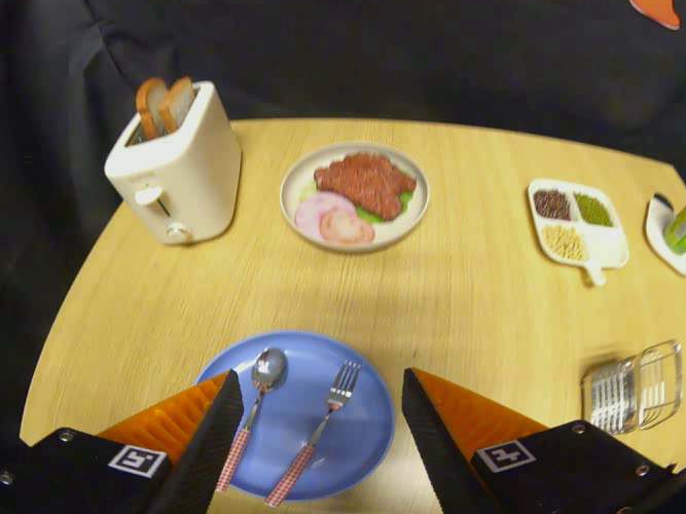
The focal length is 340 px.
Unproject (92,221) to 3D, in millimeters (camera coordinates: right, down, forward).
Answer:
(-730, -109, 782)

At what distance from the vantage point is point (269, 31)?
50.9 centimetres

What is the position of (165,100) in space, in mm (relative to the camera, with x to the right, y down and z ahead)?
(-221, -224, 337)

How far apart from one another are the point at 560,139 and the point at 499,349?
57.1cm

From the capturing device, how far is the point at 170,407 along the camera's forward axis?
0.105m

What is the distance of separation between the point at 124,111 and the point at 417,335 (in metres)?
0.893

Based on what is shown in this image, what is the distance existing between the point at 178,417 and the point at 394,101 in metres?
0.701

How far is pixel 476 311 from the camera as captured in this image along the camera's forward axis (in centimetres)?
35.5

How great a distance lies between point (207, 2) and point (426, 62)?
46.5cm

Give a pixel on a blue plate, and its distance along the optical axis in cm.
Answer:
(297, 370), 32.3 cm

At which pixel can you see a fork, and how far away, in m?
[319,434], 0.283 m

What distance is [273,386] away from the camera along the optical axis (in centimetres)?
30.8

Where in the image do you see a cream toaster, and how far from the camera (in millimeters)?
(179, 170), 324 millimeters

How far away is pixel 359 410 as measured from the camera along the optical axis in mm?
292

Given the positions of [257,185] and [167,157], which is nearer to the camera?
[167,157]

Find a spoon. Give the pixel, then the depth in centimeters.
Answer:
[252, 411], 29.7 centimeters

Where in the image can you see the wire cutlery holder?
(634, 387)

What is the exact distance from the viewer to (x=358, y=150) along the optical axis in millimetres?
505

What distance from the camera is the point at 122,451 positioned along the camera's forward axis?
0.063m

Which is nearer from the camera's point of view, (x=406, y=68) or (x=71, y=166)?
(x=406, y=68)

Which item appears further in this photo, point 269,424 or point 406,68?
point 406,68

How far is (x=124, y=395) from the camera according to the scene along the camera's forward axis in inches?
12.05
